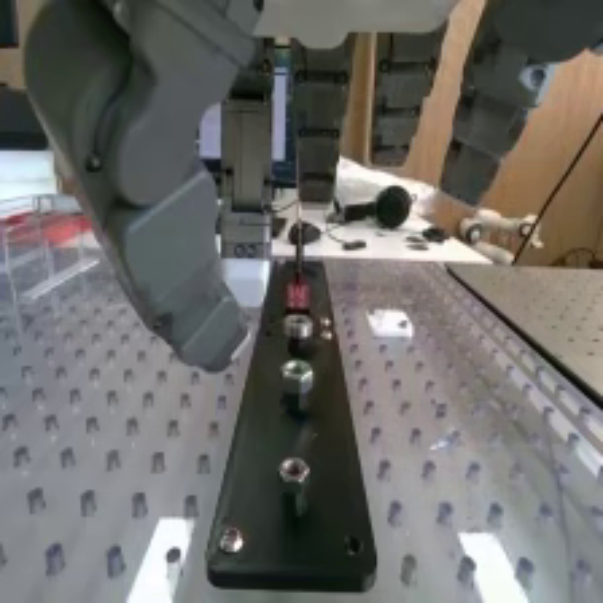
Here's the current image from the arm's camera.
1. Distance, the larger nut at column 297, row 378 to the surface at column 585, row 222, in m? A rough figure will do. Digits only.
3.62
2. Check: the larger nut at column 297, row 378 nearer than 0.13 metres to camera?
No
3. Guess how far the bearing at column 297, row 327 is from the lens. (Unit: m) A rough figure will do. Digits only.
0.29
